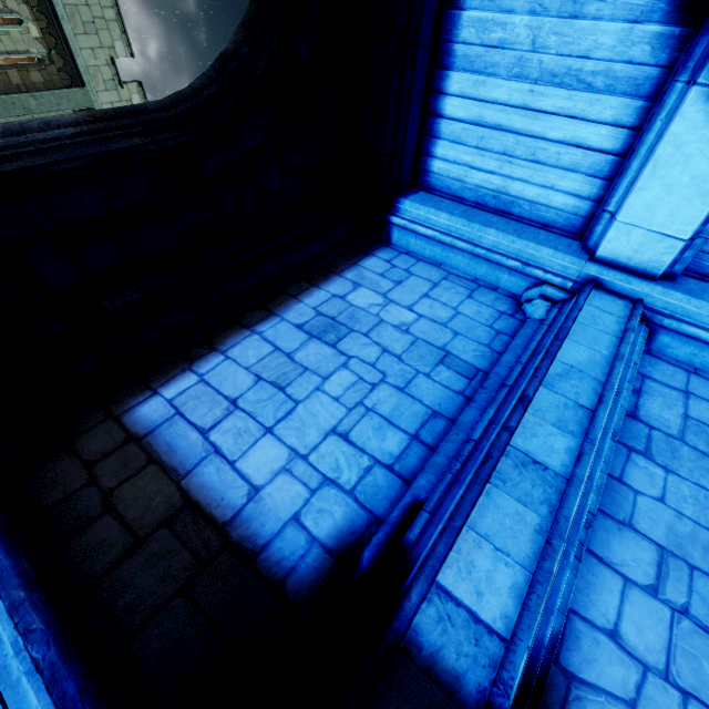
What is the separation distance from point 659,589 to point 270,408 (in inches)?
110

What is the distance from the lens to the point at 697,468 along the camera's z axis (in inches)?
106

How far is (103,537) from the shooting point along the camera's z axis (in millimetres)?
2162

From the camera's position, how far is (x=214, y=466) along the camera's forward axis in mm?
2523

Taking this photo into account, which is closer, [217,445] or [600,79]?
[217,445]

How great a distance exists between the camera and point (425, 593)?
67.3 inches

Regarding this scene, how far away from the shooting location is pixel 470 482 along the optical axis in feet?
7.00

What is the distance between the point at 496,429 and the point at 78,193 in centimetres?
342

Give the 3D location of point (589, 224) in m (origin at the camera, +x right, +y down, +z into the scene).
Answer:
(2.67, -1.48, 4.02)

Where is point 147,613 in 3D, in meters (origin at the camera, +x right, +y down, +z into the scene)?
(-1.12, 1.40, 1.92)

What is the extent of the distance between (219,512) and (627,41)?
16.6 ft

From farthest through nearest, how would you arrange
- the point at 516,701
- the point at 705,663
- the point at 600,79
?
the point at 600,79 > the point at 705,663 > the point at 516,701

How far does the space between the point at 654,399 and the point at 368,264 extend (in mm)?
3234

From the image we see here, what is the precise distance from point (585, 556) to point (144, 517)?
278 centimetres

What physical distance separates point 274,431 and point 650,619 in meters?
2.57

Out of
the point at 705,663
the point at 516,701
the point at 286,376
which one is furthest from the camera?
the point at 286,376

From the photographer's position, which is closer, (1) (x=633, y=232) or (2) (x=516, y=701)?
(2) (x=516, y=701)

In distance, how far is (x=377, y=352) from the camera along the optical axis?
11.1 feet

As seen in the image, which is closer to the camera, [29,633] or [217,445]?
[29,633]

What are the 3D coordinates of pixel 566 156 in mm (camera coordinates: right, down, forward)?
(2289, -2133, 3824)

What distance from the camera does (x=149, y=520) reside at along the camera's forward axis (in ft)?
7.37

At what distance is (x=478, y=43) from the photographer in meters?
3.77

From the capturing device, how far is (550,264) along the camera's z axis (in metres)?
3.92
